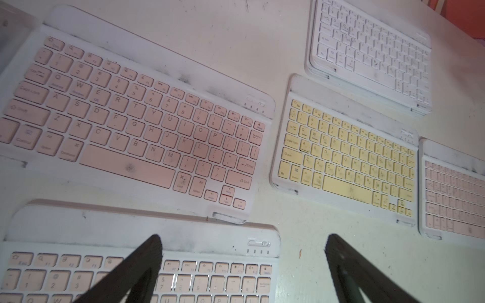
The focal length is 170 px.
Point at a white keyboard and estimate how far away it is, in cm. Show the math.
Position in the image: (103, 122)
Opposite edges: (112, 189), (152, 43)
Size in pixels = sqrt((152 - 112)^2 + (189 - 43)^2) = 151 px
True size ≈ 15.0 cm
Distance from the camera = focal length * true size / size in pixels = 170 * 15.0 / 151 = 16.9 cm
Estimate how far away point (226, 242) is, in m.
0.183
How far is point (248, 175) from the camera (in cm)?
19.9
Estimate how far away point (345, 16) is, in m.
0.270
